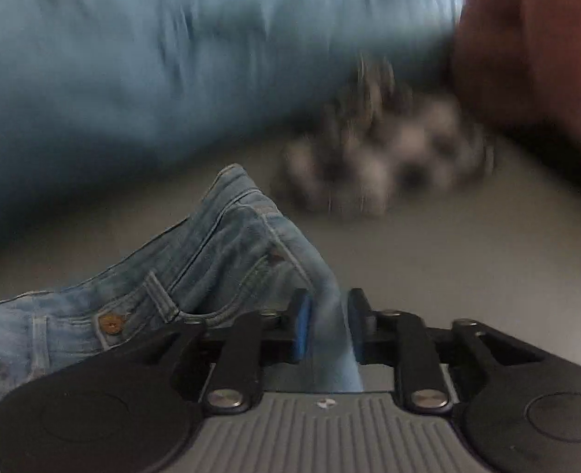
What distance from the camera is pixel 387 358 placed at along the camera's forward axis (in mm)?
97

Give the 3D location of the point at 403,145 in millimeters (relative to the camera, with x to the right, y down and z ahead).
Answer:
(121, -99, 349)

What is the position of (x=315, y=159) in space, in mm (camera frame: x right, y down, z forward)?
(26, -82, 358)

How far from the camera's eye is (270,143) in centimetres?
41.0

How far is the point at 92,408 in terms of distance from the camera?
52 millimetres

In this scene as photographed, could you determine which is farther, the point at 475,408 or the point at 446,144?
the point at 446,144

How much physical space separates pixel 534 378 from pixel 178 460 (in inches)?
2.76

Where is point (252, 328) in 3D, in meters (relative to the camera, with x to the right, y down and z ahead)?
(-0.011, 0.025, 0.093)

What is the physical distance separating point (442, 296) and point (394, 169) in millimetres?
138

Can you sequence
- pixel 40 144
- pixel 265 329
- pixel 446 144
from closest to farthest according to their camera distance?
pixel 265 329 < pixel 40 144 < pixel 446 144

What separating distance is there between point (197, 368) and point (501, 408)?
6.9 centimetres

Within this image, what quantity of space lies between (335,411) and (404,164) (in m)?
0.327

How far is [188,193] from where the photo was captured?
0.392 metres

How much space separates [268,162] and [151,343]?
0.329 m

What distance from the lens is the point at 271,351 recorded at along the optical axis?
9.1cm

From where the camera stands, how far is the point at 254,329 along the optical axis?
0.303 feet

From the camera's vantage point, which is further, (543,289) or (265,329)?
(543,289)

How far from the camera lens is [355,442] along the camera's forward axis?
0.048 metres

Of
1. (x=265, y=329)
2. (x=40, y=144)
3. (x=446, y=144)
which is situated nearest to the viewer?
(x=265, y=329)

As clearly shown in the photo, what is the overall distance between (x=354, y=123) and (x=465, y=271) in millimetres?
210

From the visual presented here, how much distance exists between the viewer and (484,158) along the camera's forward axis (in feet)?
1.348

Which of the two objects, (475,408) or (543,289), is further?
(543,289)

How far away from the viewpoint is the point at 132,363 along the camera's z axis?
0.224 ft
